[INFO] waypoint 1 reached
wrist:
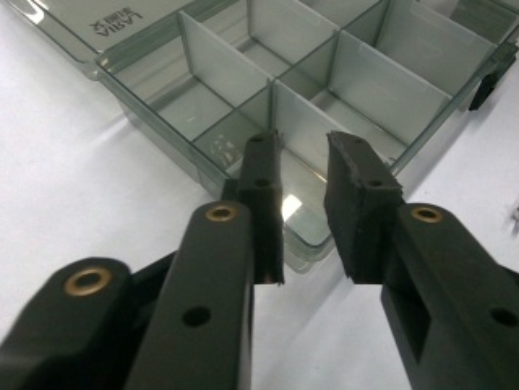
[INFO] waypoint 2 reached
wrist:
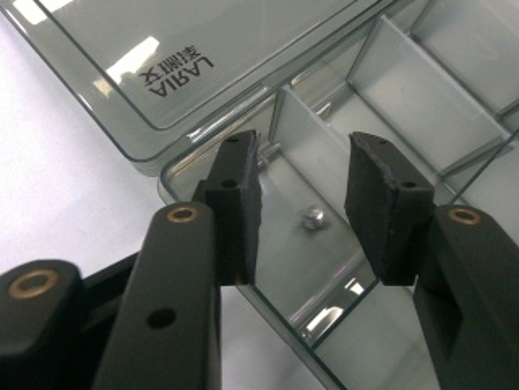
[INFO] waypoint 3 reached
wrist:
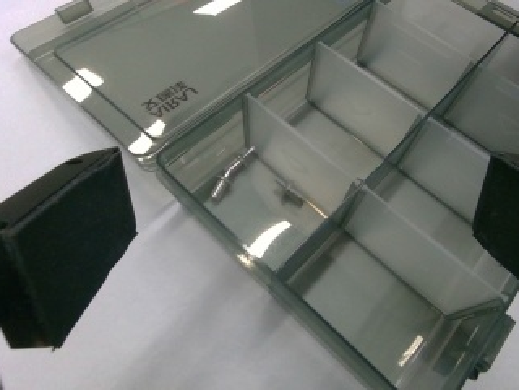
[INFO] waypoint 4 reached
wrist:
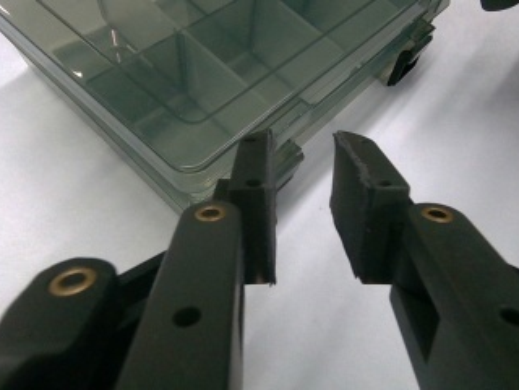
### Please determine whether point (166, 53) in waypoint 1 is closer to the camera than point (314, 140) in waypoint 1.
Nope.

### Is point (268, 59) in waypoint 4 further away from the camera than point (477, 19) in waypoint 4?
Nope.

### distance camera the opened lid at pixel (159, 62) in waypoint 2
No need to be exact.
About 0.14 m from the camera.

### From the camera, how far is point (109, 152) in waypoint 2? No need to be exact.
0.15 m, roughly.

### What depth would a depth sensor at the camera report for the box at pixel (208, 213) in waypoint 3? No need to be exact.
It's about 0.13 m away.

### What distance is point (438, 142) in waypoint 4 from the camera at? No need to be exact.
About 0.20 m from the camera.

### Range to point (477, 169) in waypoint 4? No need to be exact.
Its depth is about 0.19 m.

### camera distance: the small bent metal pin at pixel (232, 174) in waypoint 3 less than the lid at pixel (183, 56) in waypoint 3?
Yep.

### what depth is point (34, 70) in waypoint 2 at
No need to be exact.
Depth: 0.15 m.

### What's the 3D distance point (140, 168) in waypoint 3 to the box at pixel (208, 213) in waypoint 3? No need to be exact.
It comes to 0.07 m.

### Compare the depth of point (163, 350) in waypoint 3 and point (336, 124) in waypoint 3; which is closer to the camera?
Point (163, 350) in waypoint 3.

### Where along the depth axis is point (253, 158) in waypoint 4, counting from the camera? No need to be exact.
Depth: 0.09 m.

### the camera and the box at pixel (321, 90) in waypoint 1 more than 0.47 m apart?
Nope.

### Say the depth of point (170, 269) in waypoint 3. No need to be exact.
Depth: 0.16 m.

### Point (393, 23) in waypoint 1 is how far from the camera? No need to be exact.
It's about 0.20 m away.

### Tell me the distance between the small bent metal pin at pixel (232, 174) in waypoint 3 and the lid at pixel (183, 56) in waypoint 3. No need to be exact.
Around 0.09 m, point to point.

